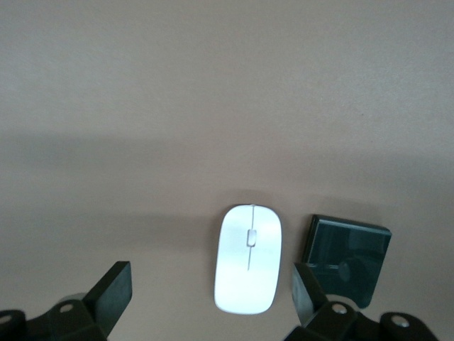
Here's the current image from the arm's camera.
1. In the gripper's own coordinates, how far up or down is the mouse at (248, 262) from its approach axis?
down: 2.7 centimeters
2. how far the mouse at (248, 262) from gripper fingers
approx. 9.4 centimeters
